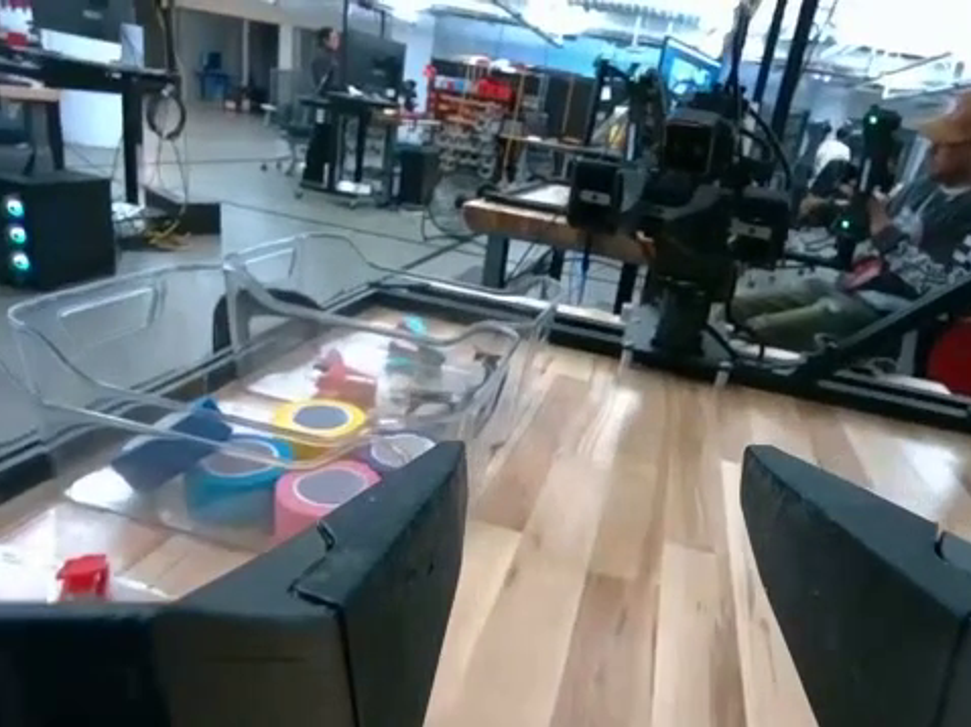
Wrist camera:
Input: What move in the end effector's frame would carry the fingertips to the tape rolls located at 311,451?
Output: left by 16 centimeters, down by 14 centimeters, forward by 28 centimeters
